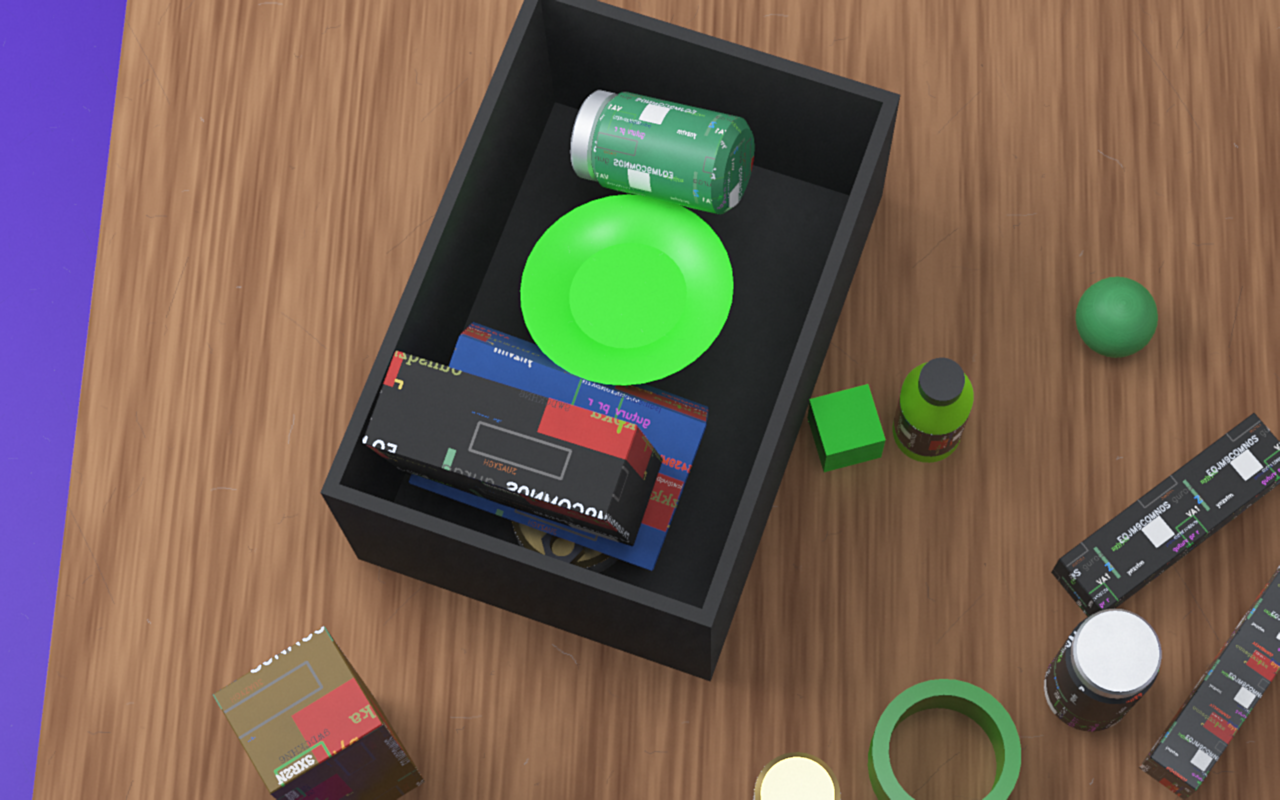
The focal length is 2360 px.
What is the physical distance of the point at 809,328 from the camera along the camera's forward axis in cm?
150.5

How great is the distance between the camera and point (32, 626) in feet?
7.585

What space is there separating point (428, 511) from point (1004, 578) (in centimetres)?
40.2

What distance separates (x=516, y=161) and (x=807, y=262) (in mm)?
221

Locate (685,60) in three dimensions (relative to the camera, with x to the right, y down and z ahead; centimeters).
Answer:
(3.1, -23.0, 159.8)

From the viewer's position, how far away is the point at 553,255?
5.147 ft

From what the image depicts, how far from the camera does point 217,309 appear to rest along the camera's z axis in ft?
5.583

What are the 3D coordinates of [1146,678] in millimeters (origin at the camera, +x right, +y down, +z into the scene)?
(317, 174, 1475)

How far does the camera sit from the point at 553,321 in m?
1.550

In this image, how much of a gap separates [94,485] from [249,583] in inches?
5.29

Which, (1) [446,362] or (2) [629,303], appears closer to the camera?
(2) [629,303]

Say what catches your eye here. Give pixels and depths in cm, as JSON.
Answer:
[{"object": "box", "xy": [1172, 518], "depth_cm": 159.4}, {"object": "jar", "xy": [1102, 669], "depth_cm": 147.8}]

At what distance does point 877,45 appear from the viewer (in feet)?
5.751

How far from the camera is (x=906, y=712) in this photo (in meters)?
1.567

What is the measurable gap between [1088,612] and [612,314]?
0.384 metres

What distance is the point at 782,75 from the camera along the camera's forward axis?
156.8cm

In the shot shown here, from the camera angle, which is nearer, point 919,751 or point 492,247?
point 919,751

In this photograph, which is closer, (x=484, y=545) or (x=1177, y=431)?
(x=484, y=545)
